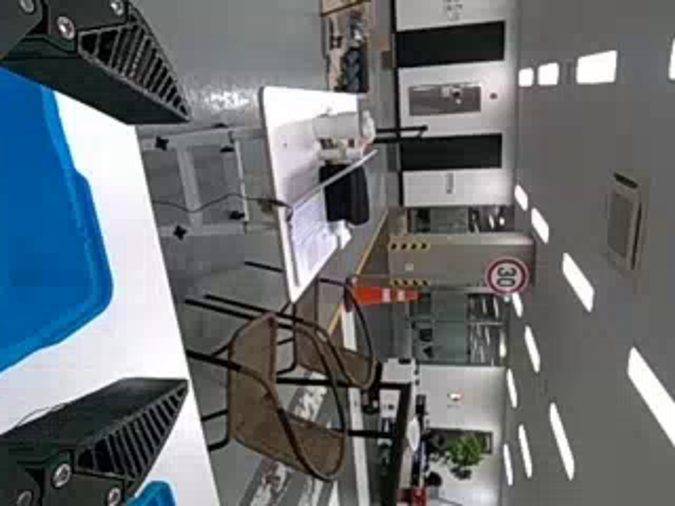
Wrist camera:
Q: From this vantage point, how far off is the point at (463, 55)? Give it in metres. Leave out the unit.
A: 8.309
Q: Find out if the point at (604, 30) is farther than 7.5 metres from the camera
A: Nope.
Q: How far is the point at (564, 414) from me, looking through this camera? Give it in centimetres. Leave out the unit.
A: 611.2
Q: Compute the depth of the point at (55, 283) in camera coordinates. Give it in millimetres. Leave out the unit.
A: 413
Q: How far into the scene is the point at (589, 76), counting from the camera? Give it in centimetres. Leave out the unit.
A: 488.0
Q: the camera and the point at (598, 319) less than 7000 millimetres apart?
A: Yep.
